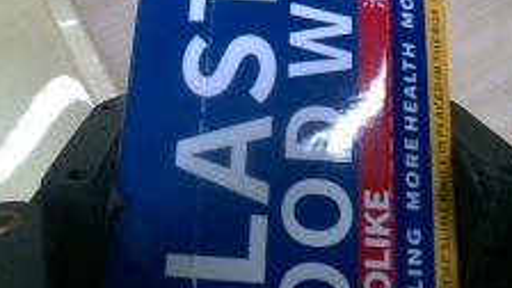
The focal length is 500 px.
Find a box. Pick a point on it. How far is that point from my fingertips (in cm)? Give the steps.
Where the fingertips would meet: at (266, 129), depth: about 11.4 cm
Box: at (282, 264), depth: about 7.6 cm
Forward = object depth - fingertip depth = 7.6 - 11.4 = -3.8 cm
Right of the fingertips: about -0.1 cm
Down from the fingertips: about 1.8 cm
Total distance = sqrt(forward^2 + right^2 + down^2) = sqrt((-3.8)^2 + (-0.1)^2 + 1.8^2) = 4.2 cm
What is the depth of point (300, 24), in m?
0.09
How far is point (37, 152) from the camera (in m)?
0.32
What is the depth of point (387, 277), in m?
0.08
